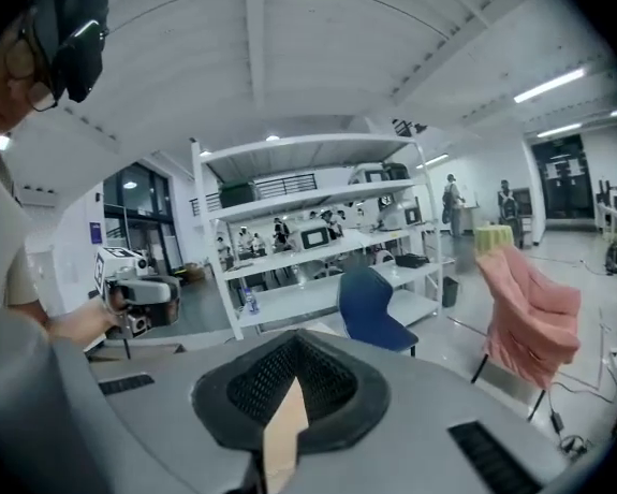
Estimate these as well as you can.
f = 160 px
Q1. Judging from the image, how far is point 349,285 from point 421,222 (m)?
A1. About 1.01 m apart.

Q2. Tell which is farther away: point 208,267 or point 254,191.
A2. That's point 208,267.

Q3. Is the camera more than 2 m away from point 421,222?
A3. no

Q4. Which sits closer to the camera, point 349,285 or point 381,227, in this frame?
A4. Point 349,285 is nearer.

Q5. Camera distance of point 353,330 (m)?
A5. Looks like 1.08 m.

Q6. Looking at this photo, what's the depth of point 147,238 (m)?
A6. 3.82 m or so.

